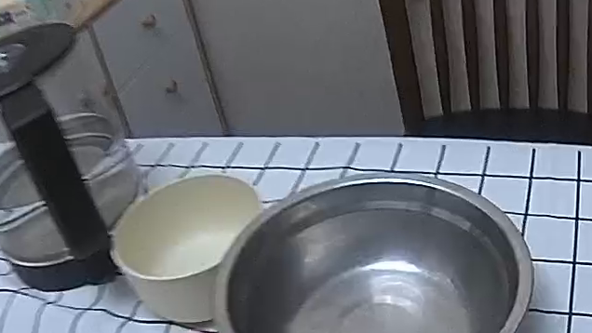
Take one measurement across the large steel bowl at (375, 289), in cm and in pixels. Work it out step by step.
True size ≈ 18.6 cm
Edges: (215, 293), (531, 293)
Apparent size = 531 − 215 = 316 px
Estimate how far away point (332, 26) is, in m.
1.230
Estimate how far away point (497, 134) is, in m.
1.163
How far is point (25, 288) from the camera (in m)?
0.532
